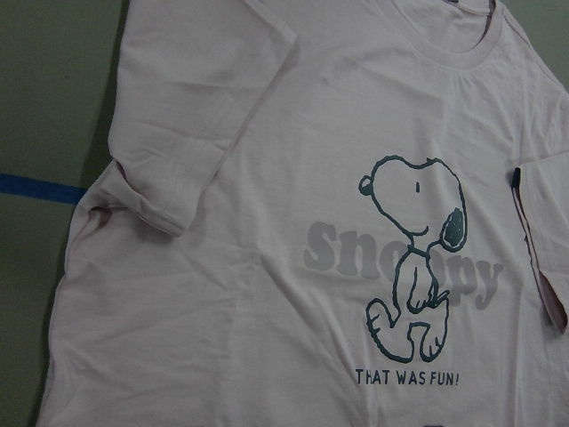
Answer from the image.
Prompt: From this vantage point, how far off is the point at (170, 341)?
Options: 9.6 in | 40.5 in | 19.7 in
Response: 9.6 in

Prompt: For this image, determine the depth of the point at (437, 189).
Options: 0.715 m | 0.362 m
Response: 0.362 m

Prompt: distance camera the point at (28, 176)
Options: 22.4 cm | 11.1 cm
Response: 22.4 cm

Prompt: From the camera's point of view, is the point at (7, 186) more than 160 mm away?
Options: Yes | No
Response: Yes

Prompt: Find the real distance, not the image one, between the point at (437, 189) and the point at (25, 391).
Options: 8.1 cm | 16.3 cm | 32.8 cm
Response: 32.8 cm

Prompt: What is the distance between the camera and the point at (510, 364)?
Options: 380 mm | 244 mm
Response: 380 mm

